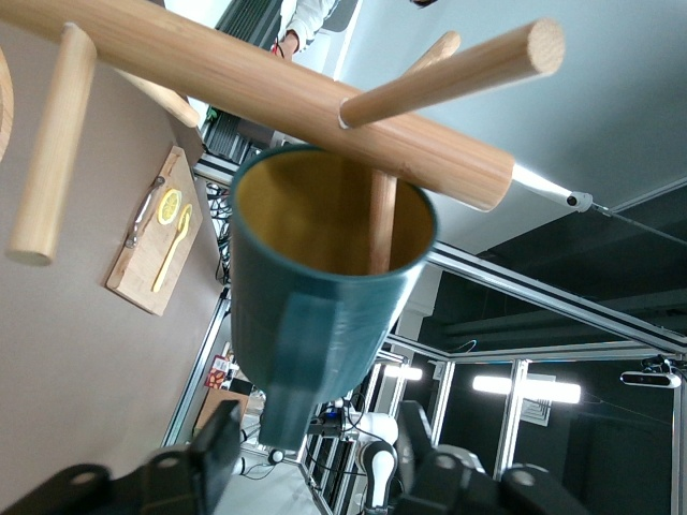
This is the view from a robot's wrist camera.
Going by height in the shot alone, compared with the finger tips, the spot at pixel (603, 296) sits higher.
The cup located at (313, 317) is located 4.9 cm from the end effector's fingertips.
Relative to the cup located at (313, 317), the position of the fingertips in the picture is lower.
